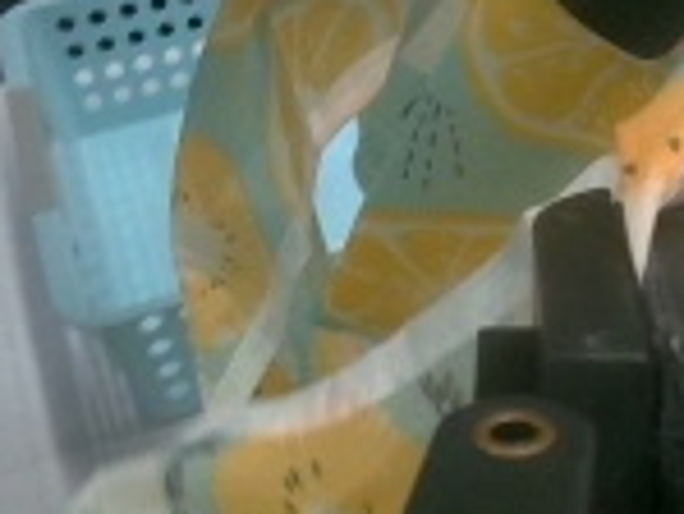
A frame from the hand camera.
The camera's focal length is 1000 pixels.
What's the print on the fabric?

Fruit slices with dark seed-like dashes

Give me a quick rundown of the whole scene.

A fabric item printed with yellow-orange fruit slices on a pale green background fills the middle of the view, edged with a whitish band. A light blue plastic basket with round holes sits at the left, partly behind the fabric. Black gripper parts are at the lower right, and the image is fairly blurry.

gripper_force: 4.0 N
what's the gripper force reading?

4.0 N

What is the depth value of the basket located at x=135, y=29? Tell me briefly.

Roughly 21.1 in.

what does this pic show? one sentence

A blurry close-up of fruit-print fabric by black gripper parts, with a light blue perforated basket at the left.

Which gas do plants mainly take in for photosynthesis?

Carbon dioxide

